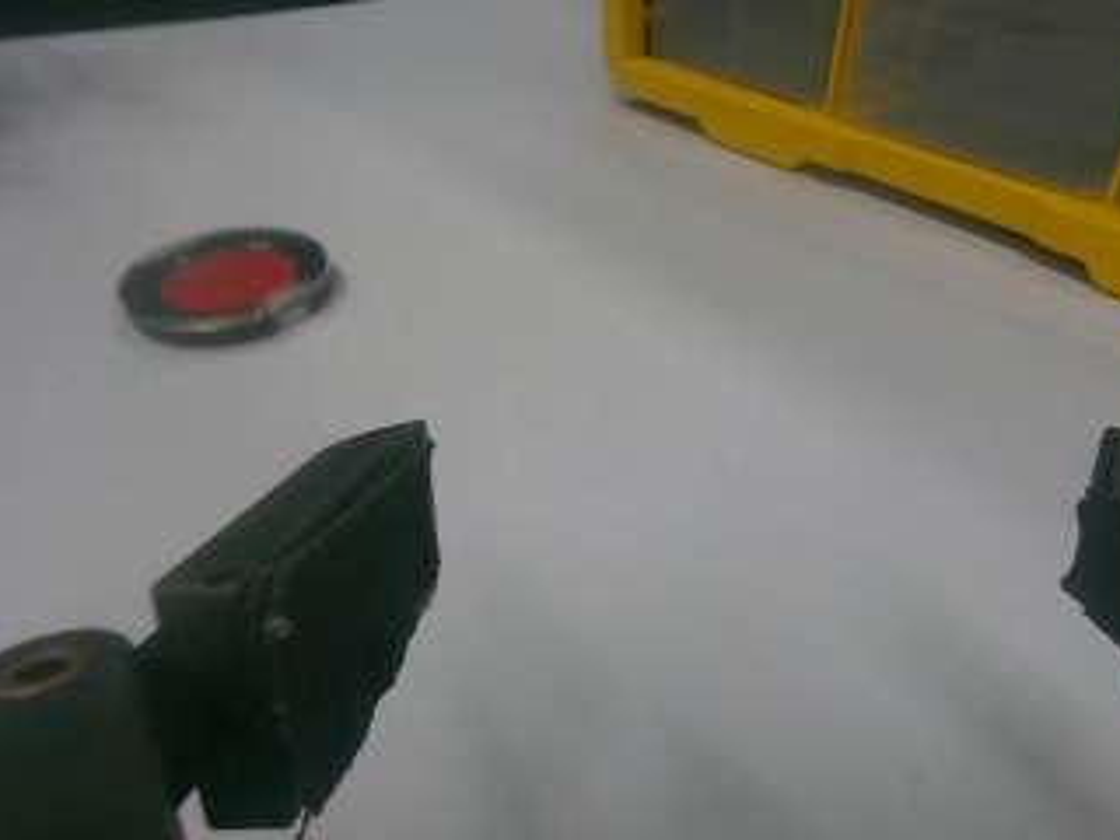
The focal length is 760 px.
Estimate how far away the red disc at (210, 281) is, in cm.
24.0
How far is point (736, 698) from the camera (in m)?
0.149
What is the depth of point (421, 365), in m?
0.225
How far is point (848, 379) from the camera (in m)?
0.228
